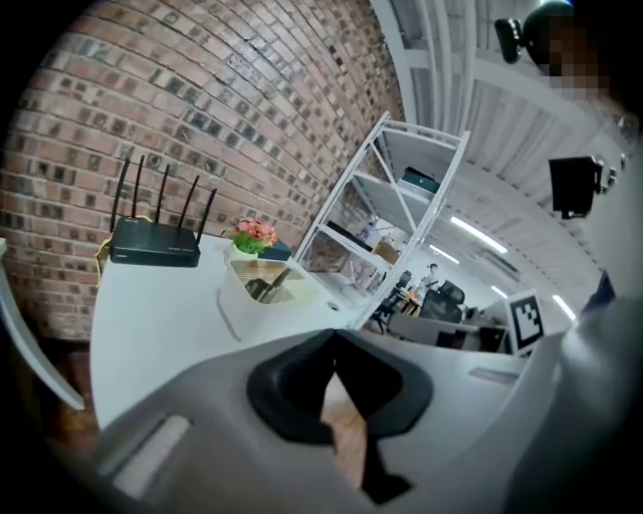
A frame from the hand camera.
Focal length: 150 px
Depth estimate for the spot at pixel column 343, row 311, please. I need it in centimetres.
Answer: roughly 64.0 cm
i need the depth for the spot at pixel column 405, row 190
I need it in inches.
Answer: roughly 29.3 in
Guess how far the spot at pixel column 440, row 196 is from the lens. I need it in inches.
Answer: roughly 24.5 in
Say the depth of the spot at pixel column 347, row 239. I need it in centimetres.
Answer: roughly 88.9 cm
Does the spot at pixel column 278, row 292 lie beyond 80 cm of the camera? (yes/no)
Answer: no
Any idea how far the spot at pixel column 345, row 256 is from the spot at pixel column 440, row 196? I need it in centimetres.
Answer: roughly 118.4 cm
